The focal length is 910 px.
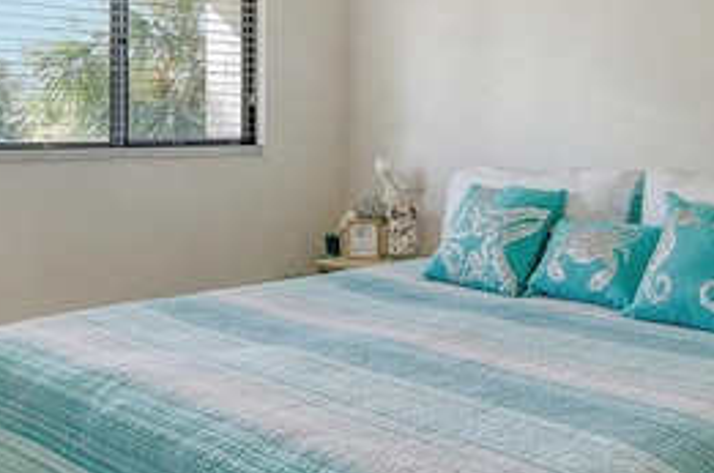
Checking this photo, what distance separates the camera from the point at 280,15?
14.0 ft

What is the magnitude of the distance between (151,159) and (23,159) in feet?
1.77

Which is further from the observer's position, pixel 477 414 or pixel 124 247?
pixel 124 247

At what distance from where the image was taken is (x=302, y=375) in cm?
205

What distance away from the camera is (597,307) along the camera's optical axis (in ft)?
8.90

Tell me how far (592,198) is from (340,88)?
1.80 metres

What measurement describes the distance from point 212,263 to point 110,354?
1.90 m

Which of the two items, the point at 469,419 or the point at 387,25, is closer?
the point at 469,419

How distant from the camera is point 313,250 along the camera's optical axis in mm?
4523

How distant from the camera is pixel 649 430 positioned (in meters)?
1.66

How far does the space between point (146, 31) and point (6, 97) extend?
0.67 m

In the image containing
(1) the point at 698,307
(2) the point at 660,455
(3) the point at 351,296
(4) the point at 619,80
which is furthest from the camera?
(4) the point at 619,80

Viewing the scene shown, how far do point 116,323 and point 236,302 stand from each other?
0.41m

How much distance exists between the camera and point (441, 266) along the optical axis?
3.17 m

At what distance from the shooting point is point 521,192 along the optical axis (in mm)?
3129

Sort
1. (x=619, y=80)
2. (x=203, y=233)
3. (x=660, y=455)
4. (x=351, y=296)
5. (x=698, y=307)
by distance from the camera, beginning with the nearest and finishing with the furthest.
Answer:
(x=660, y=455) → (x=698, y=307) → (x=351, y=296) → (x=619, y=80) → (x=203, y=233)

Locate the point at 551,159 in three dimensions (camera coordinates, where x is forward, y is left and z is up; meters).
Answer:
(3.71, -0.81, 0.32)

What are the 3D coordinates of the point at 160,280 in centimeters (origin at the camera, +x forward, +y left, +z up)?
(395, 83, -17)

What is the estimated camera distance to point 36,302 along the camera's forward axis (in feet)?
11.9

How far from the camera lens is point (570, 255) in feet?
9.28

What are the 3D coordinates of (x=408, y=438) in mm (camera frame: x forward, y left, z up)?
(1653, -96, -353)

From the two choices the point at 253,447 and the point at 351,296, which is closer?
the point at 253,447

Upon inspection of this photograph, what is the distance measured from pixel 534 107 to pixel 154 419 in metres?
2.37
